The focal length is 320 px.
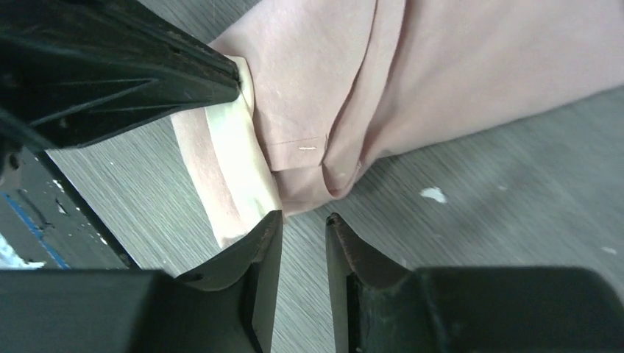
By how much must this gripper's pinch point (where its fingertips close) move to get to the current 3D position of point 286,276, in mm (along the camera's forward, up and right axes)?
(34, -37, -9)

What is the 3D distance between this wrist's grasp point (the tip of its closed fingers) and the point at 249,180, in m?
0.031

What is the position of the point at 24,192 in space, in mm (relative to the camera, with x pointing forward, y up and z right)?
(263, -10, -237)

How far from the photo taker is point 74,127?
13.1 centimetres

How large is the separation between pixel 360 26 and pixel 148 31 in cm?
8.0

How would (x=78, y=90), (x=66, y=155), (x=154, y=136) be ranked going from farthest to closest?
1. (x=66, y=155)
2. (x=154, y=136)
3. (x=78, y=90)

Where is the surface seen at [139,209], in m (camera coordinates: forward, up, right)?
(0.216, -0.020, -0.115)

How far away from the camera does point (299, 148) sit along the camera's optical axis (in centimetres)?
14.9

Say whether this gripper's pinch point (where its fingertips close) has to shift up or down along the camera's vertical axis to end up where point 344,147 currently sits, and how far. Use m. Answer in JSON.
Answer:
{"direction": "up", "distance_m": 0.032}

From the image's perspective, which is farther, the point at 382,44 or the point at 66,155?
the point at 66,155

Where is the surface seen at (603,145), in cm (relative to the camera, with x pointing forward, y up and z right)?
(11.6, 1.3, 10.9)

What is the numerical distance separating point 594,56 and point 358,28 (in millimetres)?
82

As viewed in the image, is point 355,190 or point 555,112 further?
point 355,190

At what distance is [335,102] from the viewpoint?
0.139 meters

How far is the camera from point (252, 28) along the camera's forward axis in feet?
0.470

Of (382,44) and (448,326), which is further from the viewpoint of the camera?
(382,44)

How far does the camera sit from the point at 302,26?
0.440 feet

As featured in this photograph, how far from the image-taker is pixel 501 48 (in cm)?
11.6

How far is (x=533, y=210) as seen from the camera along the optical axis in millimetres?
129

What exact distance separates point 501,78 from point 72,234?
0.994ft

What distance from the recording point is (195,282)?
6.8 cm

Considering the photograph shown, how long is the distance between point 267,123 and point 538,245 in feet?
0.424

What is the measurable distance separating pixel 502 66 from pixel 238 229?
13.7cm

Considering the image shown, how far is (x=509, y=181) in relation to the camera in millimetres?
130

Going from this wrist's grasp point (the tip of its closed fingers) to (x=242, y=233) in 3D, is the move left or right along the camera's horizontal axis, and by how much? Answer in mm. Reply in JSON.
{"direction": "left", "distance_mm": 31}

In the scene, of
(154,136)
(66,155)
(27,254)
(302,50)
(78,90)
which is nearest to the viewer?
(78,90)

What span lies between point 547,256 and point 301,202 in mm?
109
